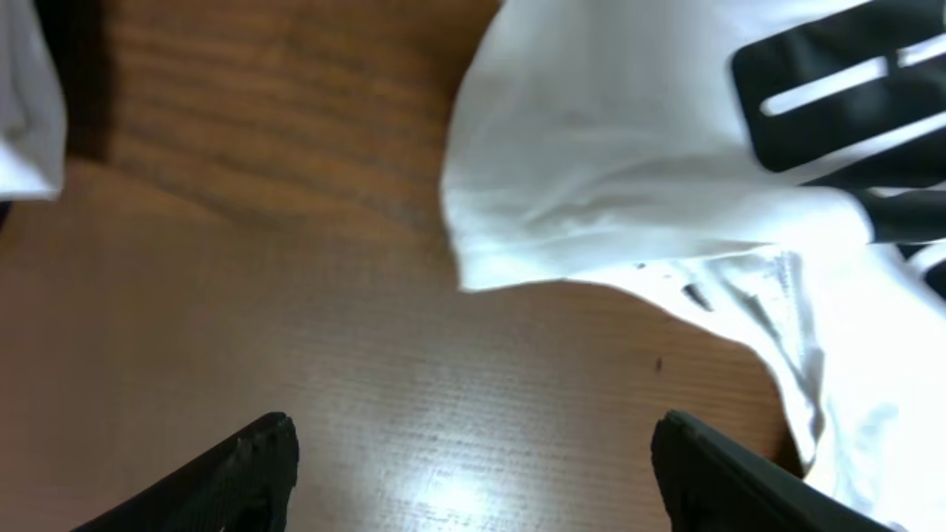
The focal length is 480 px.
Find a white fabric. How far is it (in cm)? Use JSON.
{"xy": [609, 189], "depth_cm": 18.7}
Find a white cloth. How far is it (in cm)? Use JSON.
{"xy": [31, 96], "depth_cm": 15.1}
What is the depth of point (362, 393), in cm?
19.8
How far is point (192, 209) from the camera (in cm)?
19.0
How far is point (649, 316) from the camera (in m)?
0.194
